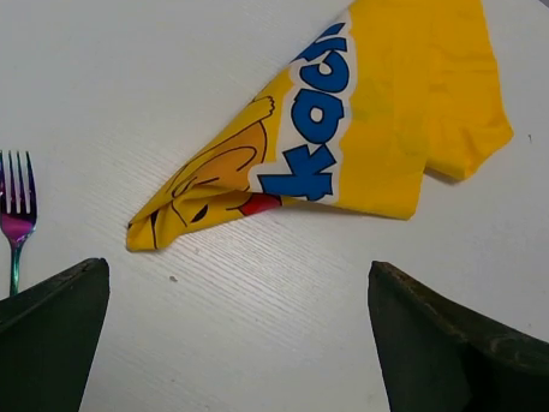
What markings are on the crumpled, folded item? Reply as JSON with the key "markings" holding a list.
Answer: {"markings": ["cartoon face", "large letters"]}
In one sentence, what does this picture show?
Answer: A crumpled yellow piece of printed material with a cartoon face and blue letters lies on a pale surface, with a shiny multicoloured fork at the left and two dark gripper fingers at the bottom.
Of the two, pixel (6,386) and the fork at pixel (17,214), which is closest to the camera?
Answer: pixel (6,386)
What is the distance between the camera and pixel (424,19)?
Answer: 0.493 metres
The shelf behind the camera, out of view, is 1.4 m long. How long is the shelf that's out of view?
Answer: 1.4 m
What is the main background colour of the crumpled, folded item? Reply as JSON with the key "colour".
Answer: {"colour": "yellow"}
